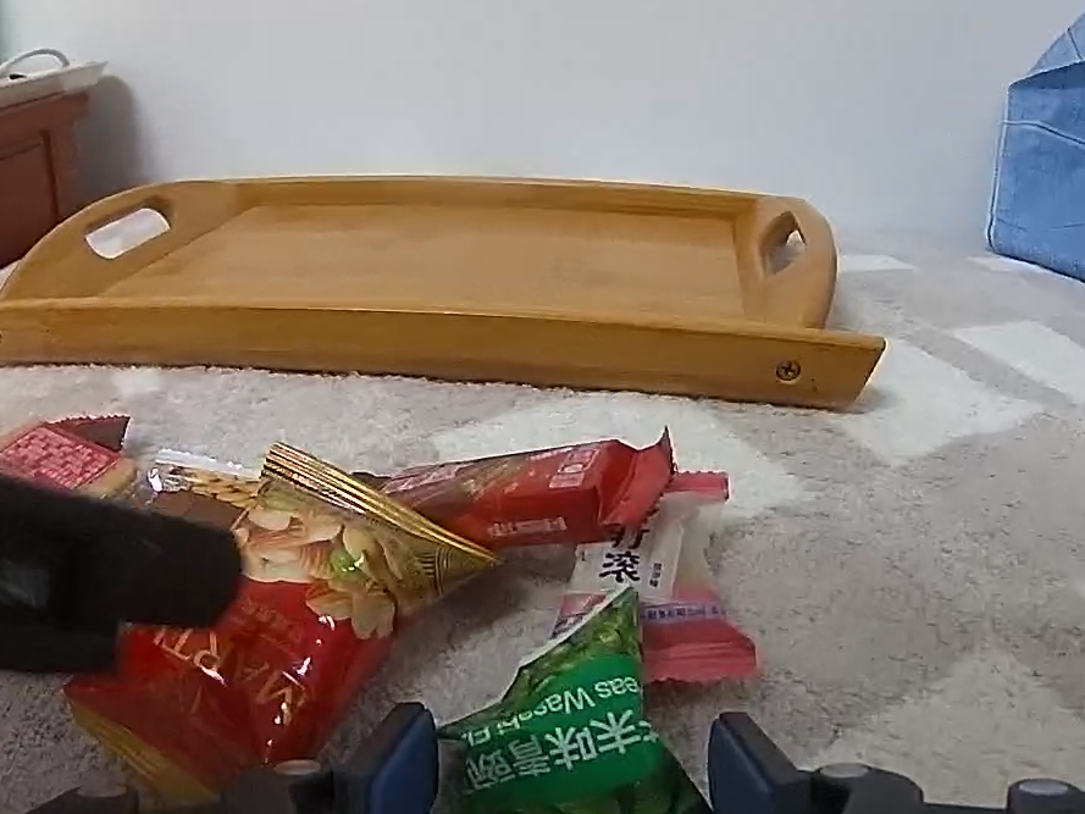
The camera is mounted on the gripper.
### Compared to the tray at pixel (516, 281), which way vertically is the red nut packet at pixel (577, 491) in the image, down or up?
down

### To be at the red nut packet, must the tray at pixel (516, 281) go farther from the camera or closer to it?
closer

